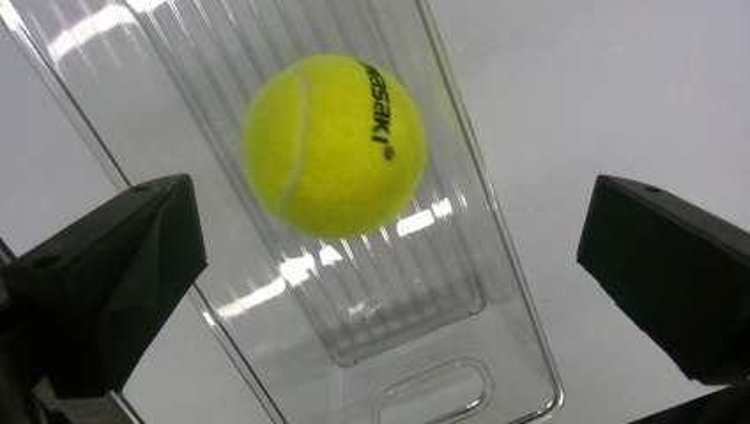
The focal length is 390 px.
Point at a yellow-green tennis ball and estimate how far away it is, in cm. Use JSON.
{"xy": [336, 151], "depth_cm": 11.4}
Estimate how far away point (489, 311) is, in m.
0.214
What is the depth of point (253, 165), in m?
0.125
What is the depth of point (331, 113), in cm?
11.4
